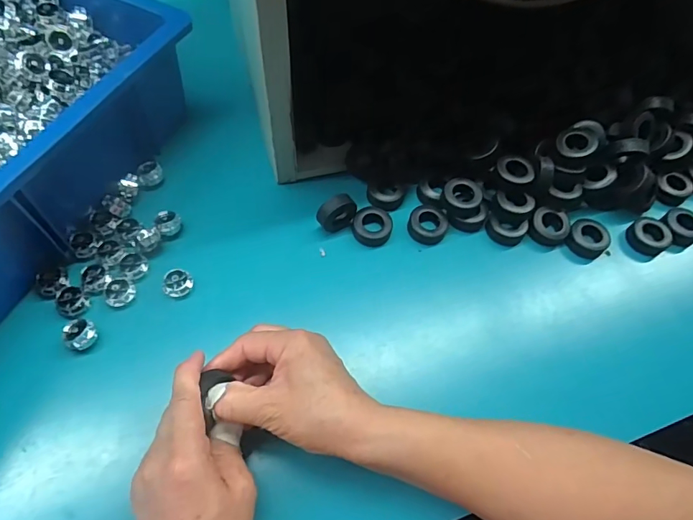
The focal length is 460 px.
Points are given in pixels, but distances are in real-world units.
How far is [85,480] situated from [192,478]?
11.7cm

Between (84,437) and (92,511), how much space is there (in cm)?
5.3

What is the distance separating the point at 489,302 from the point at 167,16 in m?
0.41

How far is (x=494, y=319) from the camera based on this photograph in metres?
0.41

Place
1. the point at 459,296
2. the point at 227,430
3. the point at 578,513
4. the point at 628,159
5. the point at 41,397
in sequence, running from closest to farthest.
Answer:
the point at 578,513 < the point at 227,430 < the point at 41,397 < the point at 459,296 < the point at 628,159

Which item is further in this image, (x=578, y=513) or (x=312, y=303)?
(x=312, y=303)

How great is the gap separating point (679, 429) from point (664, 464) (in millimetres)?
484

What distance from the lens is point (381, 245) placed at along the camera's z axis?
447 millimetres

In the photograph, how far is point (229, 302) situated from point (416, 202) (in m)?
0.21

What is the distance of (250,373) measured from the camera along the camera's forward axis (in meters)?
0.35

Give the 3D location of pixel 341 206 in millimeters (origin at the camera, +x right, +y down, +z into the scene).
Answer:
(-5, -51, 438)

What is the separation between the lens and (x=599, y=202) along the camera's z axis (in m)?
0.55

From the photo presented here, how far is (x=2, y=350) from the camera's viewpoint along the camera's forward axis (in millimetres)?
367

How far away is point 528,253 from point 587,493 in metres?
0.24

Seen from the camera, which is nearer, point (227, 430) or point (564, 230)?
point (227, 430)

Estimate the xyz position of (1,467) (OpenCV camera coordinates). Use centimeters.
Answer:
(-24.8, 14.9, 32.9)

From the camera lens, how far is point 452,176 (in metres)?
0.47

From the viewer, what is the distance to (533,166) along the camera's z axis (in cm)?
45.7

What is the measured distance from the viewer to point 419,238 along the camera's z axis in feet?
1.48

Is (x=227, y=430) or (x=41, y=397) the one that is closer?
(x=227, y=430)

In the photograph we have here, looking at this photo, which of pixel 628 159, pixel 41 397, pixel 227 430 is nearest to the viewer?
pixel 227 430

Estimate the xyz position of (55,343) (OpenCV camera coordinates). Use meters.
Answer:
(-0.237, 0.068, 0.373)

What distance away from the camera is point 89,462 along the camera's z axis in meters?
0.33
